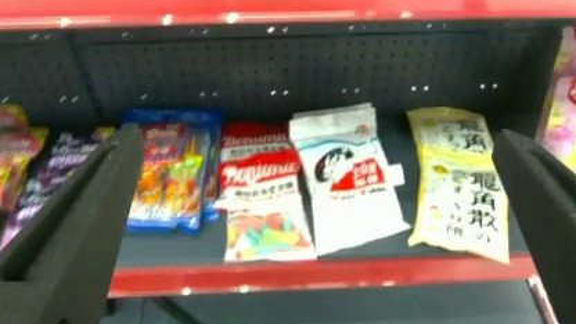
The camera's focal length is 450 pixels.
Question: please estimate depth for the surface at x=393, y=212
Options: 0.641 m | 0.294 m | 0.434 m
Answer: 0.641 m

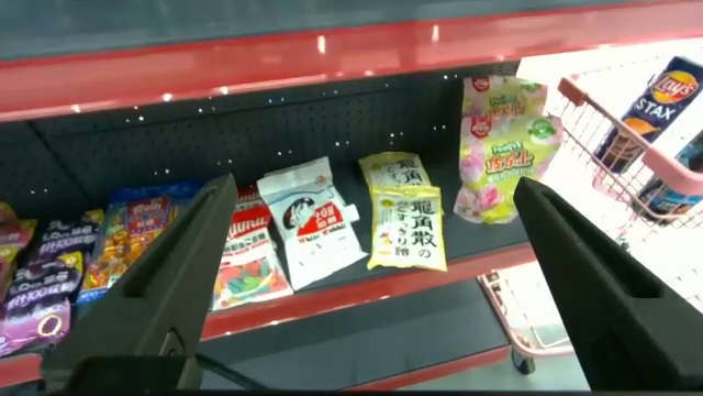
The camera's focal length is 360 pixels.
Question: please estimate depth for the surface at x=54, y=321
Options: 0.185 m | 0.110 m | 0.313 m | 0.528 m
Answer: 0.528 m

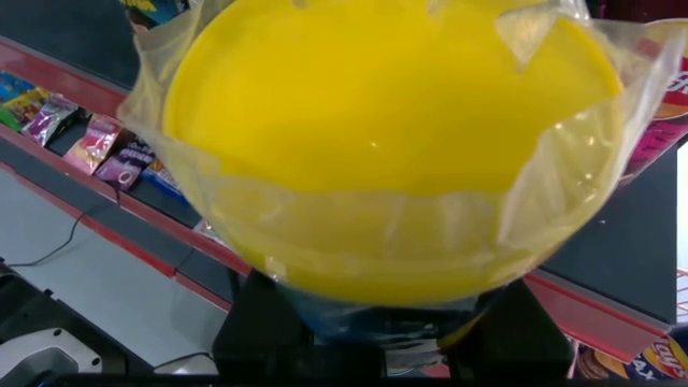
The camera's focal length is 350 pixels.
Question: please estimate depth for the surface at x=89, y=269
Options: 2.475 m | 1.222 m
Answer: 1.222 m

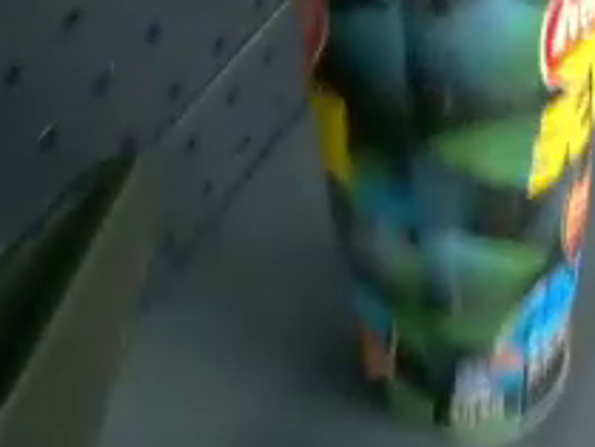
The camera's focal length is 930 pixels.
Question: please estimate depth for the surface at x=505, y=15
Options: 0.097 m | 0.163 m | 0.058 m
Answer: 0.163 m

